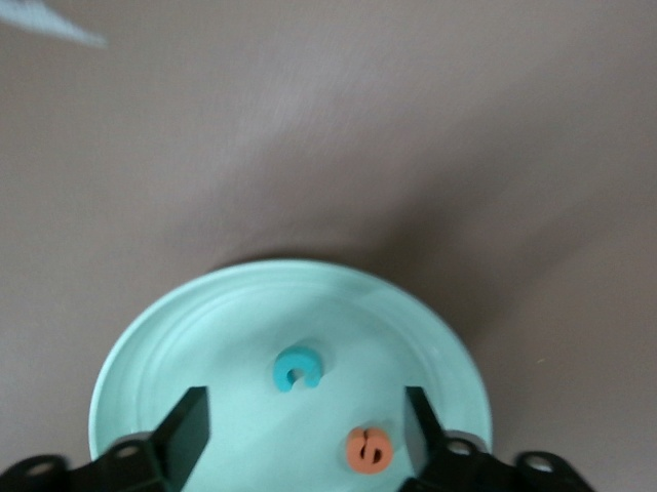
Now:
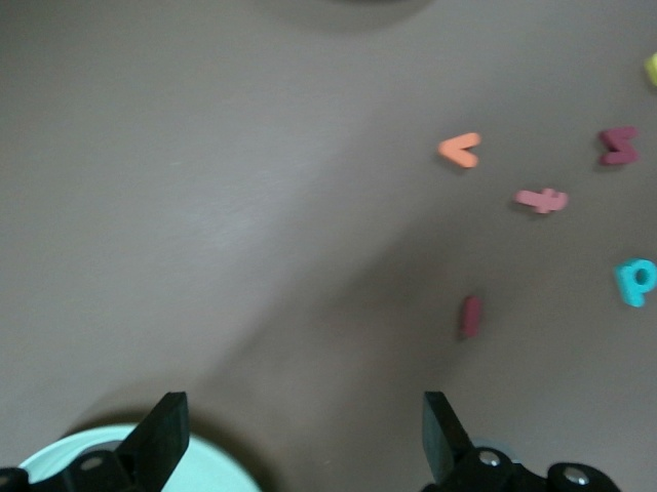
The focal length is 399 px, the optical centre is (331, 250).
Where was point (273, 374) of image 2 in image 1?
[505, 230]
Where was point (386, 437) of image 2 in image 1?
[628, 337]
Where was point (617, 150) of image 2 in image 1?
out of view
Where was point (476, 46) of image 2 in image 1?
out of view
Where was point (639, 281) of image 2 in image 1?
out of view
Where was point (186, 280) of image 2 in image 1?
[414, 71]
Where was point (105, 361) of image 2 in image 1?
[277, 177]
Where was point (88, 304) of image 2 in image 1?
[267, 88]
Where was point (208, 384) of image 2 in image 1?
[415, 232]
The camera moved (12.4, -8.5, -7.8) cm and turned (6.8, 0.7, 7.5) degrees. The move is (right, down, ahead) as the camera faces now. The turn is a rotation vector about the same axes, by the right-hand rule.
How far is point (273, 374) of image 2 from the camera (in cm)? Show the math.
In image 1: (505, 230)
Lens distortion: small
Corrected for the turn = (505, 230) rotated by (-6.8, -0.7, -7.5) degrees = (498, 255)
Parallax in x = 498 - 273 = 225 px
Pixels from centre = 498 - 331 = 167 px
Depth = (focal length * move right - pixels from centre * move ahead) / parallax = (399 * 12.4 - 167 * (-7.8)) / 225 = (4947.6 - (-1302.6)) / 225 = 6250.2 / 225 = 27.8 cm
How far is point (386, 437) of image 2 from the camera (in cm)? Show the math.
In image 1: (628, 337)
Lens distortion: small
Corrected for the turn = (628, 337) rotated by (-6.8, -0.7, -7.5) degrees = (641, 346)
Parallax in x = 641 - 386 = 255 px
Pixels from centre = 641 - 331 = 310 px
Depth = (focal length * move right - pixels from centre * move ahead) / parallax = (399 * 12.4 - 310 * (-7.8)) / 255 = (4947.6 - (-2418)) / 255 = 7365.6 / 255 = 28.9 cm
